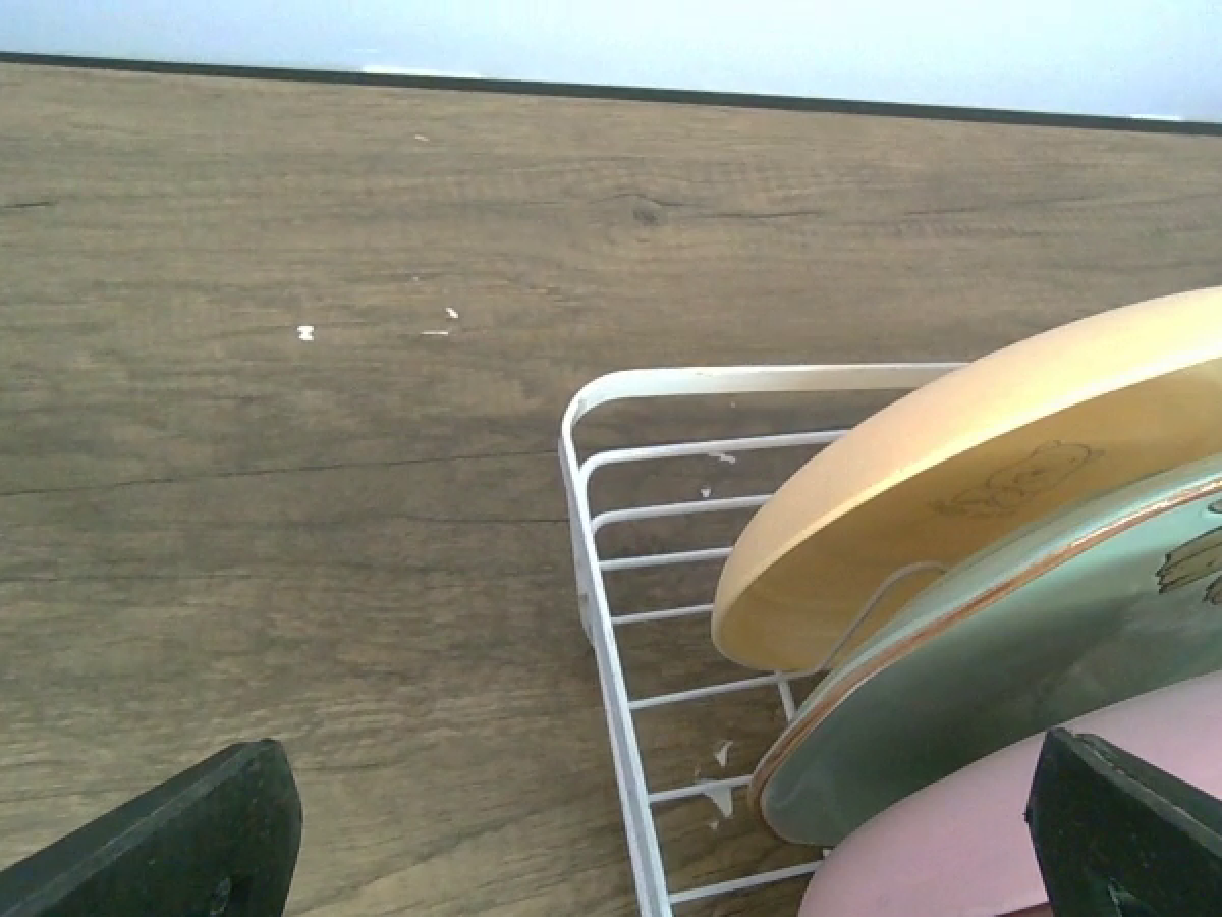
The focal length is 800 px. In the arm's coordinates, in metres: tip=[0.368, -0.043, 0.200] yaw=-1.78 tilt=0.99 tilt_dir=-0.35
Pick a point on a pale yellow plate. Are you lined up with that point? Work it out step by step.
Pale yellow plate: at (1143, 388)
Where the gripper would land, going straight down: (546, 902)
Offset right in the picture ≈ 0.087 m
Offset up in the picture ≈ 0.068 m
Picture right, in the arm's axes = (cos(yaw), sin(yaw)) = (cos(-1.78), sin(-1.78)) = (-0.208, -0.978)
Picture up, in the arm's axes = (-sin(yaw), cos(yaw)) = (0.978, -0.208)
Move = offset right × picture right + offset up × picture up = 0.087 × (-0.208, -0.978) + 0.068 × (0.978, -0.208) = (0.048, -0.099) m
Goal = tip + move = (0.368, -0.043) + (0.048, -0.099) = (0.416, -0.142) m
Length of the move = √(0.048² + (-0.099)²) = 0.110 m
Lined up (within 0.02 m)? 0.110 ≥ 0.02, so no
